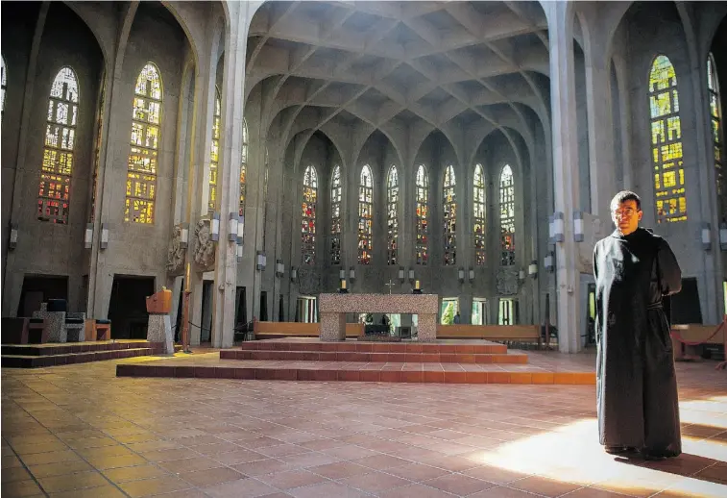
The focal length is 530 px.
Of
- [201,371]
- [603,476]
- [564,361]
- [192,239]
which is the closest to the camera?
[603,476]

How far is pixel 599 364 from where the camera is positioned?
3.72 metres

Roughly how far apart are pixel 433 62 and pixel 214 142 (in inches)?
418

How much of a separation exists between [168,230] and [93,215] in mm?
2521

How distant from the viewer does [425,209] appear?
29.5 metres

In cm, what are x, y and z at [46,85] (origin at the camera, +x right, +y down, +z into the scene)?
(-1115, -576, 1850)

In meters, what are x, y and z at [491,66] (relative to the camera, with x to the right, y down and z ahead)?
(5.64, -8.04, 23.22)

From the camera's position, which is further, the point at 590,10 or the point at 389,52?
the point at 389,52

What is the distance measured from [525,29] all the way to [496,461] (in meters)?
19.9

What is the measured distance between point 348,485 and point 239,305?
828 inches

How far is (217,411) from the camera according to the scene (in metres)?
5.16

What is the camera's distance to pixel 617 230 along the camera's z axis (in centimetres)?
388

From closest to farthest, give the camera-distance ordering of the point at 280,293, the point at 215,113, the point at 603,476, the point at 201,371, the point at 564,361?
the point at 603,476
the point at 201,371
the point at 564,361
the point at 215,113
the point at 280,293

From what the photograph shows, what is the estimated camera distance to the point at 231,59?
1667 cm

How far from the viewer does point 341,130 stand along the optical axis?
28641 mm

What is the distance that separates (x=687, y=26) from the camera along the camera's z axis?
60.5 ft

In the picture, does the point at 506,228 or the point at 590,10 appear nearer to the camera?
the point at 590,10

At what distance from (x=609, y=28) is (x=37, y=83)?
786 inches

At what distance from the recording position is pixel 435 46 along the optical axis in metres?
21.6

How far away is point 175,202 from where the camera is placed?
63.8ft

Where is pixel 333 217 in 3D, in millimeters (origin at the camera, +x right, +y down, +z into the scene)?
(-1640, -1719, 28953)

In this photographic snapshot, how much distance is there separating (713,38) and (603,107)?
5.56 m

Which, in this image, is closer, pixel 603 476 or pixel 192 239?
pixel 603 476
